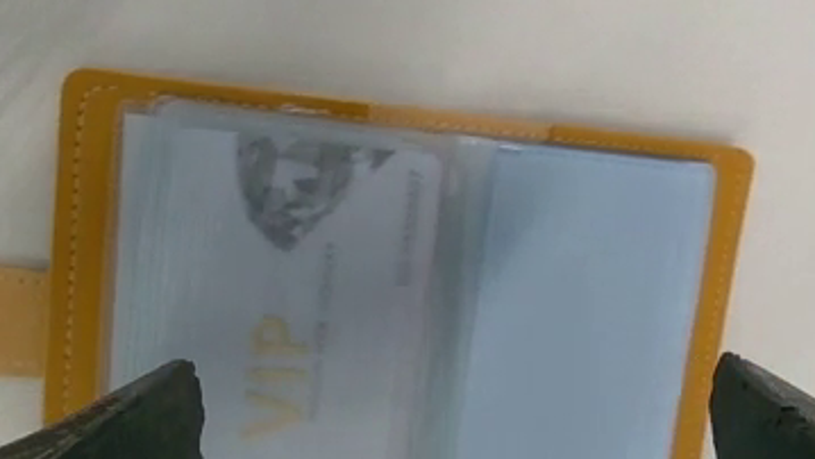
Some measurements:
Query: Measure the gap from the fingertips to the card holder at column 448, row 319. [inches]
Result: 2.0 in
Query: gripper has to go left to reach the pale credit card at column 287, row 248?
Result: Yes
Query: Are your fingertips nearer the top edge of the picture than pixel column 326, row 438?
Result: Yes
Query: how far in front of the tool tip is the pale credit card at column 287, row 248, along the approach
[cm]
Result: 3.8 cm
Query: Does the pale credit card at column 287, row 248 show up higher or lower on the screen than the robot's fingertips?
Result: Higher
